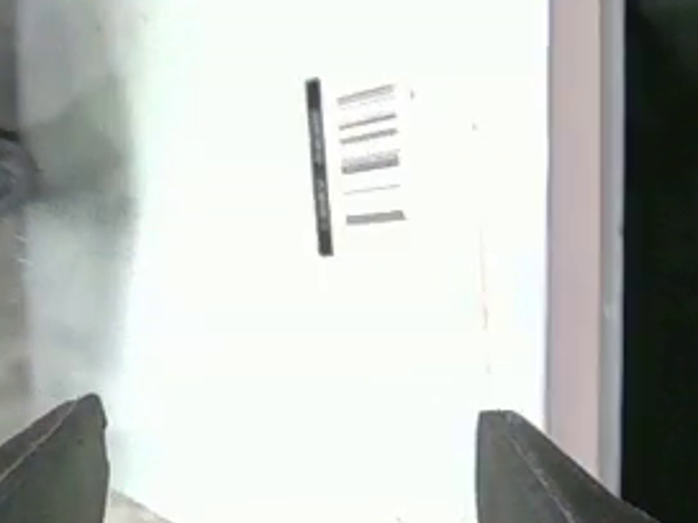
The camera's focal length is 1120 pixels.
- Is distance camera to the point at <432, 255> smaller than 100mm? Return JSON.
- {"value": false}
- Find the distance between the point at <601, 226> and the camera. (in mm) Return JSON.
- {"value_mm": 164}
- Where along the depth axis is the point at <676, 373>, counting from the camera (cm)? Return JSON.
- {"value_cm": 20.0}
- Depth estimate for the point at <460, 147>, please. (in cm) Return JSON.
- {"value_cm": 17.3}
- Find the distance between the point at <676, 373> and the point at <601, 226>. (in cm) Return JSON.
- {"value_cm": 4.9}
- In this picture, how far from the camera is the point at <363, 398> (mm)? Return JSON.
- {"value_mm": 198}
